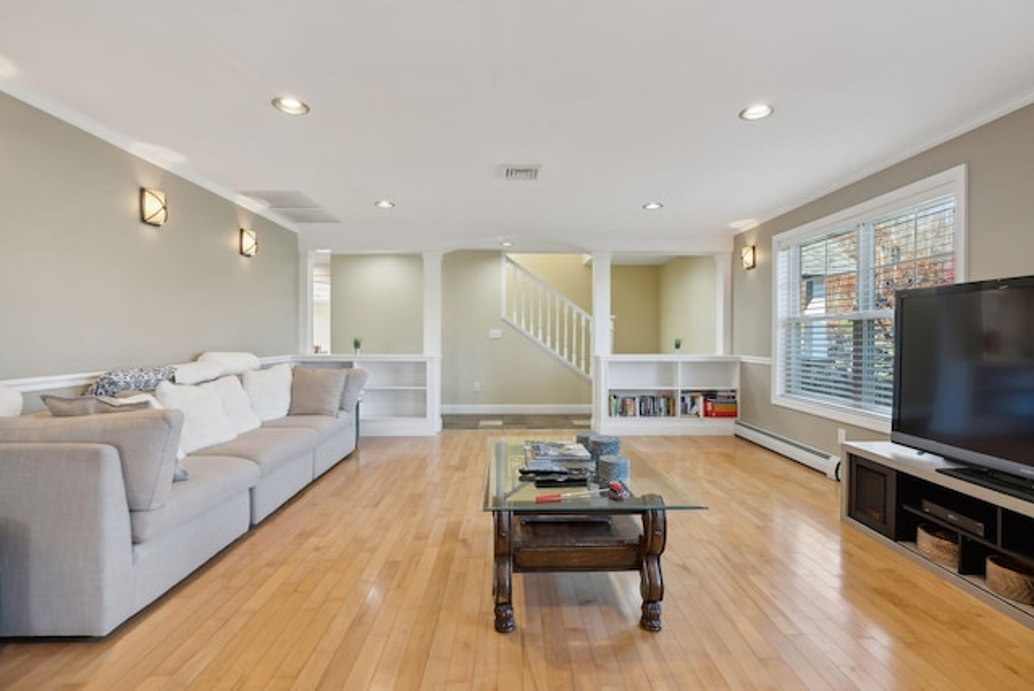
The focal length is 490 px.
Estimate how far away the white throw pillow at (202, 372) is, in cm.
335.6
